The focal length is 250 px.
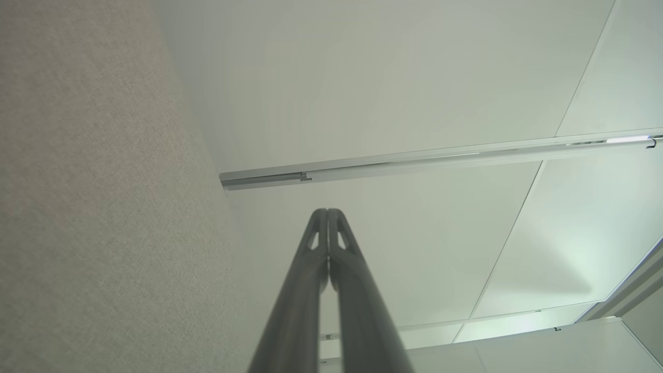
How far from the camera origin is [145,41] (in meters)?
0.252

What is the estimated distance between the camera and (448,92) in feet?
2.073

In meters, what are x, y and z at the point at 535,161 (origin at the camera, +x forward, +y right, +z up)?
(0.771, 0.635, 0.110)

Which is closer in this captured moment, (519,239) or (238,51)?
(238,51)

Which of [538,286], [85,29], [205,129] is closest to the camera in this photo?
[85,29]

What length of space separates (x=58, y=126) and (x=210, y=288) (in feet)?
0.752

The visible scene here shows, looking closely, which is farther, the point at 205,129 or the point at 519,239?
the point at 519,239

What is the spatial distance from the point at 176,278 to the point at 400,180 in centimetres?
66.6

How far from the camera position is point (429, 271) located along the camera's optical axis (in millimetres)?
1065

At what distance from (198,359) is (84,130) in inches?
9.53

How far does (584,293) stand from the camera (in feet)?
4.261

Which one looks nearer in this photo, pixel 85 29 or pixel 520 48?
pixel 85 29

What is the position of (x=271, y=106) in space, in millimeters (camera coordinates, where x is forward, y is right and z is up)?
(616, -143, 218)

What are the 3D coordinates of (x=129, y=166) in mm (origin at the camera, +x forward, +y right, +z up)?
(204, -164, 25)

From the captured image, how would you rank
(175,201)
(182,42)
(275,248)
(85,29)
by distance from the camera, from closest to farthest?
(85,29), (175,201), (182,42), (275,248)

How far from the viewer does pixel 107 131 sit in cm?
18.6

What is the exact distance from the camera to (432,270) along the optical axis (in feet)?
3.486

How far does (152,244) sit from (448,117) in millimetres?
696

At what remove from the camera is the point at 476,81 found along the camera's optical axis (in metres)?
0.615

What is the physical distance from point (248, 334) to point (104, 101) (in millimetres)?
397

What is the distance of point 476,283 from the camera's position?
44.90 inches

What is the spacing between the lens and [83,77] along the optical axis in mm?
168

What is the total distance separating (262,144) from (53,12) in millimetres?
526
